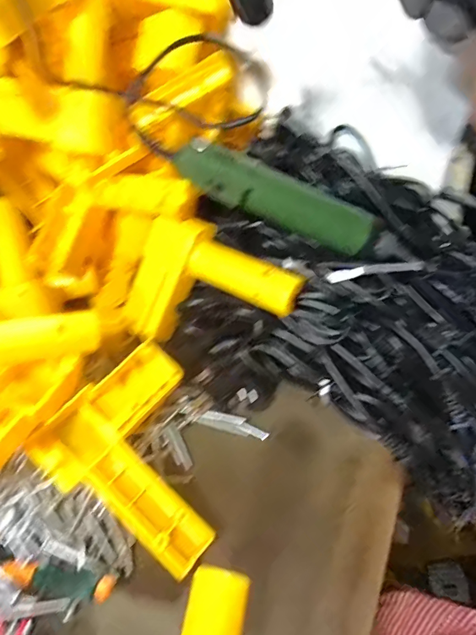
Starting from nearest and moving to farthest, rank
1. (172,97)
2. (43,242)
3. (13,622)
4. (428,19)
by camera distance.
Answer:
(428,19) → (13,622) → (172,97) → (43,242)

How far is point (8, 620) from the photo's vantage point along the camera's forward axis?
0.275 metres

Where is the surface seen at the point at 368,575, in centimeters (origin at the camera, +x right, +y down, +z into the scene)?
(9.1, 18.0, 30.0)

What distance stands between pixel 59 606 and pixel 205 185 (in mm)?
320

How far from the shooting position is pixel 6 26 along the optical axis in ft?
0.963

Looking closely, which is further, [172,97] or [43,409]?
[172,97]

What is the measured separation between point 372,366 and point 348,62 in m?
0.286

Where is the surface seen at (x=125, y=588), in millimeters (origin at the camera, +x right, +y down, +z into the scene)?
(-77, 185, 293)

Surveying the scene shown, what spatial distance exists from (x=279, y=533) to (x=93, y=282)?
11.05 inches

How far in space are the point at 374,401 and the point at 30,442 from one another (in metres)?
0.265

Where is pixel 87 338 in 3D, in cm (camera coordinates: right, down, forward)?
(-11.4, 1.6, 32.6)

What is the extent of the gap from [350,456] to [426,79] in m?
0.340

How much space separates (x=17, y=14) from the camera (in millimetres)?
293

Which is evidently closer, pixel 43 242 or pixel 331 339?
pixel 331 339

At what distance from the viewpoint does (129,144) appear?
1.213 feet

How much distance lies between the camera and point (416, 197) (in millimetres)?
448

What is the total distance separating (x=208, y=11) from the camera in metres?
0.342

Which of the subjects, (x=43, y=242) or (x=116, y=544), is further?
(x=43, y=242)

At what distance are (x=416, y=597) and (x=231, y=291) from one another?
12.78 inches

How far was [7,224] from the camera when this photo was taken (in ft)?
1.322

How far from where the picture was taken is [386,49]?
1.254 feet

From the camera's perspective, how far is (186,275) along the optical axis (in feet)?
1.240

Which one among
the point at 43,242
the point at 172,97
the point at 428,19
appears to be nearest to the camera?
the point at 428,19
